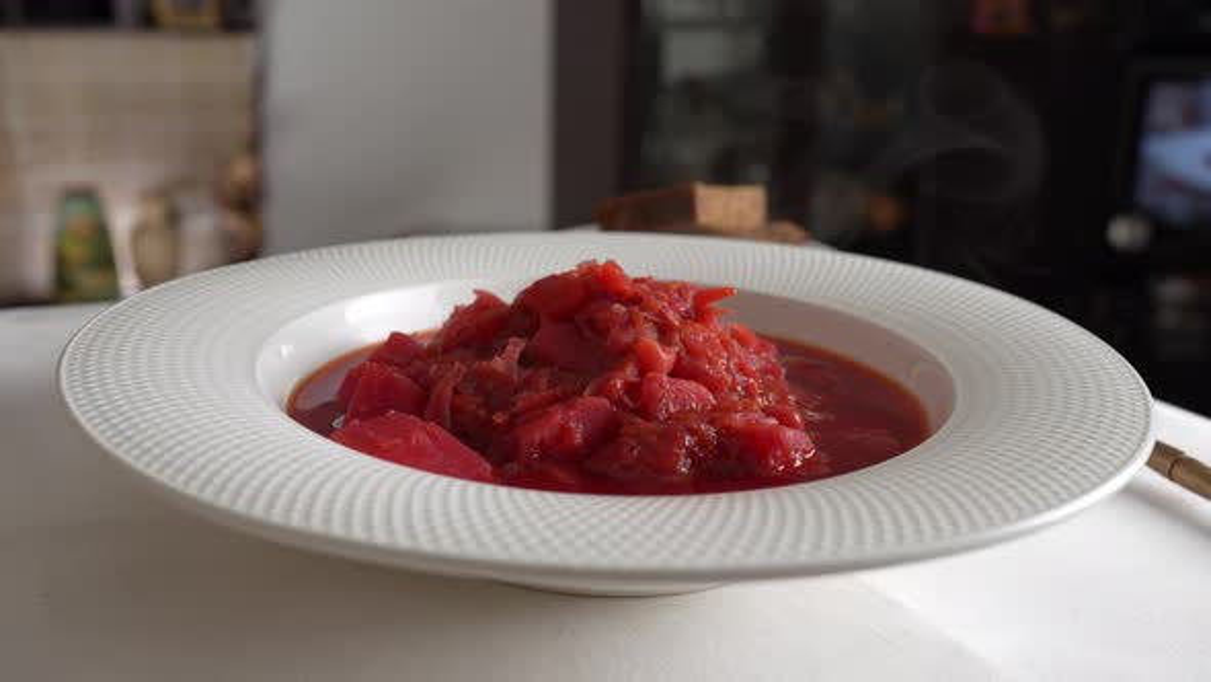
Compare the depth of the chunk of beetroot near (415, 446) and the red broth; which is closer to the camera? It looks like the chunk of beetroot is nearer.
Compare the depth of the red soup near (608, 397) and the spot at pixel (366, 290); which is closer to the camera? It looks like the red soup near (608, 397) is nearer.
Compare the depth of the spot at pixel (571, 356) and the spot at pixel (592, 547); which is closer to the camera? It looks like the spot at pixel (592, 547) is nearer.
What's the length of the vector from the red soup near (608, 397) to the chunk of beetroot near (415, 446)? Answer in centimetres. Around 5 cm.
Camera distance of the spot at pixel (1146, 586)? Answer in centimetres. The depth is 40 cm.
